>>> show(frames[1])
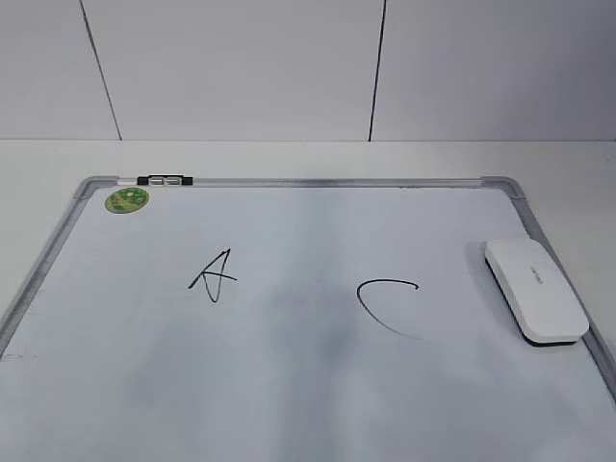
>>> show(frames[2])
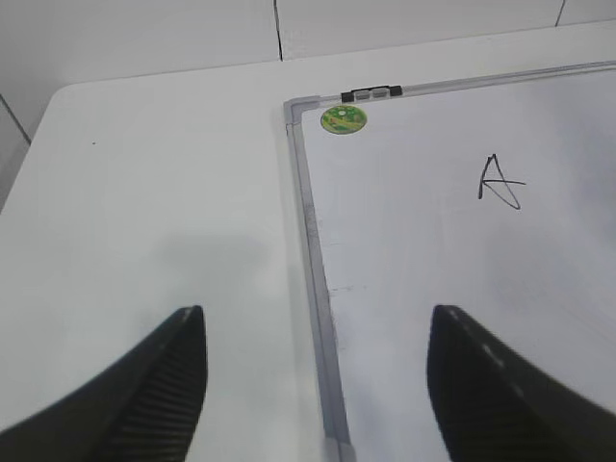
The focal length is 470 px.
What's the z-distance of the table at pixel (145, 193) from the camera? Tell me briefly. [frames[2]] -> 19.6 inches.
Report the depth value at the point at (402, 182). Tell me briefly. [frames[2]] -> The camera is 18.8 inches from the point at (402, 182).
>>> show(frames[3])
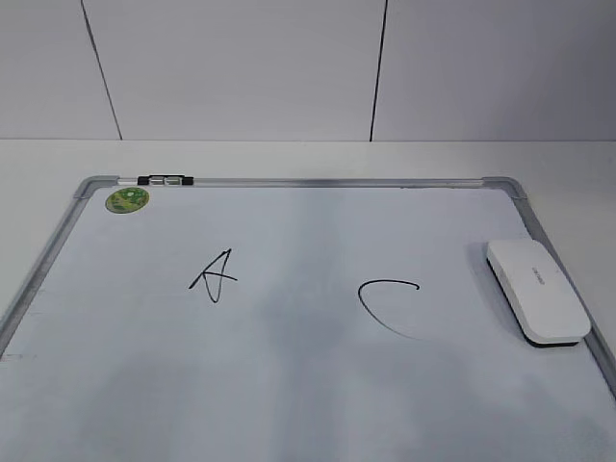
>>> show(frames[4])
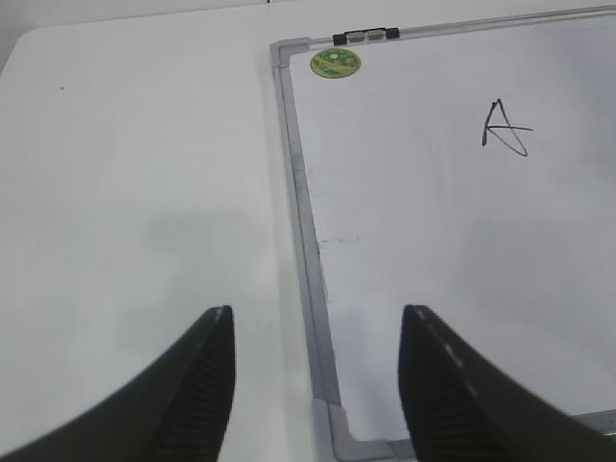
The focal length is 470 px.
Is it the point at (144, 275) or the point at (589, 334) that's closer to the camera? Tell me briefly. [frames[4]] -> The point at (589, 334), by the look of it.
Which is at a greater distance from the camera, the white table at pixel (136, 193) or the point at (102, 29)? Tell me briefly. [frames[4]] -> I'd go with the point at (102, 29).
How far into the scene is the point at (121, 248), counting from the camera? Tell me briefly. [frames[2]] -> 17.8 inches, roughly.
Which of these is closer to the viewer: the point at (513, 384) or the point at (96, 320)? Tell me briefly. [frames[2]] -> It looks like the point at (513, 384) is nearer.
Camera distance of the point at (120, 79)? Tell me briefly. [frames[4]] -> 20.3 inches.
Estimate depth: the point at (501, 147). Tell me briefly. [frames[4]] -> Depth: 16.4 inches.
